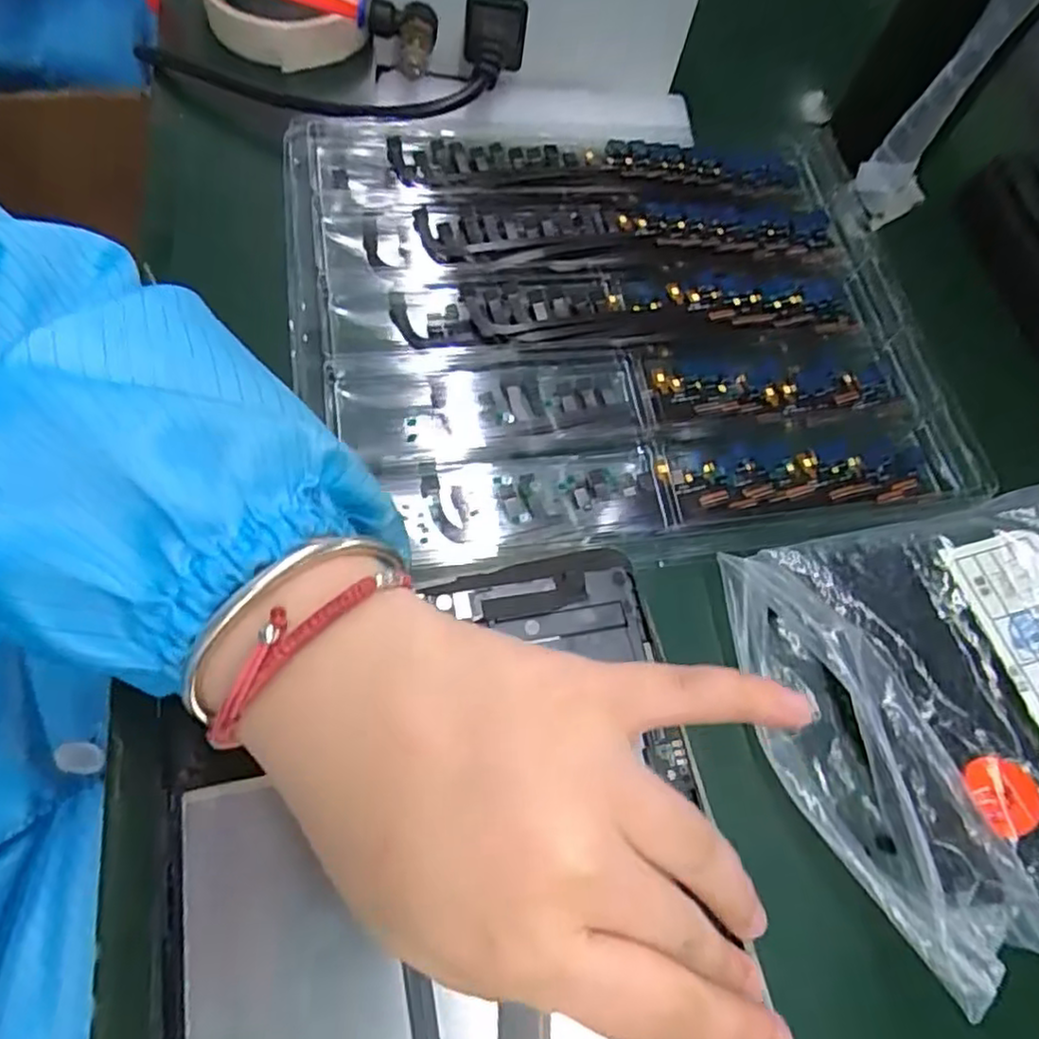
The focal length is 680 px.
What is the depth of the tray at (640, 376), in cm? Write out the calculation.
Opposite edges: (292, 385), (939, 385)
True size ≈ 26.7 cm
Size in the image = 939 - 292 = 647 px
Depth = focal length · true size / size in the image = 680 · 26.7 / 647 = 28.1 cm
